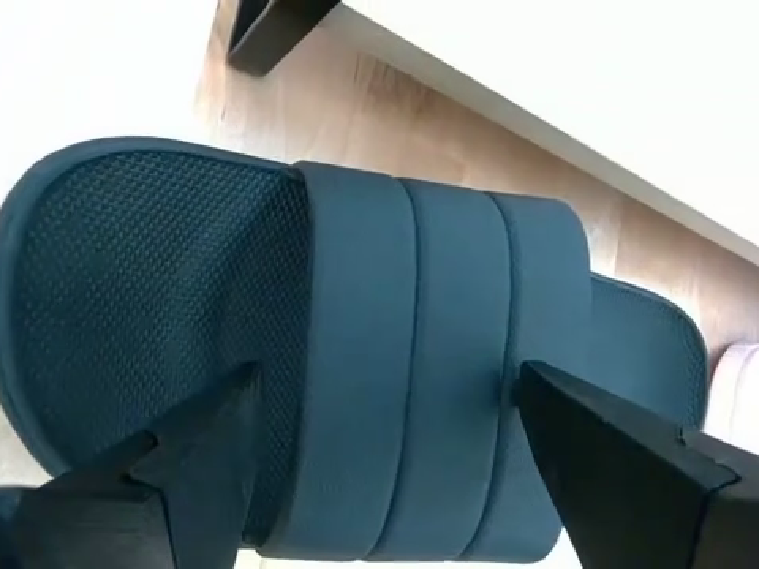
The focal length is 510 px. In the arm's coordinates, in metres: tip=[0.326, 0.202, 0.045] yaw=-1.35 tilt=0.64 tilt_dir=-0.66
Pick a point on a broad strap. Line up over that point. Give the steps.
Broad strap: at (422, 364)
Where the gripper would land: (394, 380)
Offset right in the image ≈ -0.004 m
Offset up in the image ≈ 0.005 m
Image right, in the arm's axes = (cos(yaw), sin(yaw)) = (cos(-1.35), sin(-1.35)) = (0.219, -0.976)
Image up, in the arm's axes = (-sin(yaw), cos(yaw)) = (0.976, 0.219)
Move = offset right * image right + offset up * image up = -0.004 * (0.219, -0.976) + 0.005 * (0.976, 0.219) = (0.004, 0.005) m
Target = tip + move = (0.326, 0.202) + (0.004, 0.005) = (0.330, 0.207) m
Distance to move = sqrt(0.004^2 + 0.005^2) = 0.006 m
Already lined up (within 0.02 m)? 0.006 < 0.02, so yes
